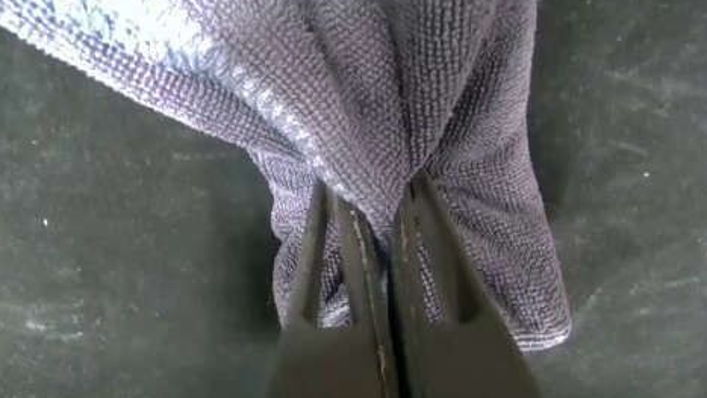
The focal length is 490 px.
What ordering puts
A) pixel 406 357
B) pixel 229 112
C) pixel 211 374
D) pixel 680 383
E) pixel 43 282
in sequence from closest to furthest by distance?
pixel 406 357
pixel 229 112
pixel 43 282
pixel 211 374
pixel 680 383

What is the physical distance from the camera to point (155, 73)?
0.329 ft

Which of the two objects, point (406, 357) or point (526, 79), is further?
point (526, 79)

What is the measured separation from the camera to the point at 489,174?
13.4cm

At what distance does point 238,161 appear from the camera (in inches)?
4.73

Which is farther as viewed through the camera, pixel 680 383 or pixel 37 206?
pixel 680 383

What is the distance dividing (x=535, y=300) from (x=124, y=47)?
127 millimetres

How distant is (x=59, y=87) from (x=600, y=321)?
190mm

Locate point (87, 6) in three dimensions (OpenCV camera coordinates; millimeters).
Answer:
(-52, -37, 91)

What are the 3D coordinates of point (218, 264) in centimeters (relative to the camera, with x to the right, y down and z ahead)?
(-3.8, 1.9, 13.8)

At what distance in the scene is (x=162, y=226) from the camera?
0.127m

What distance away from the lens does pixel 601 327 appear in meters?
0.188

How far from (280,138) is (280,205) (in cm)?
2.3

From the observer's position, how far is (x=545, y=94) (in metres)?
0.126

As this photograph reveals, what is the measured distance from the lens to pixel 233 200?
0.126 m

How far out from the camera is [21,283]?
130 millimetres

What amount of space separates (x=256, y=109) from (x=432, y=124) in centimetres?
4.0

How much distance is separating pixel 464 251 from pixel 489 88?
44 millimetres

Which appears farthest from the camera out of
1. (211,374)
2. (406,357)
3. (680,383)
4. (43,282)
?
(680,383)

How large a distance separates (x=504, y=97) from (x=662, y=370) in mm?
162

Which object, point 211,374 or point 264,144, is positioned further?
point 211,374

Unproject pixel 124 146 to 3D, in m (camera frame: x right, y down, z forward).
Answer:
(-0.054, -0.012, 0.112)

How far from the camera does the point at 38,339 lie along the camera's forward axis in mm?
144
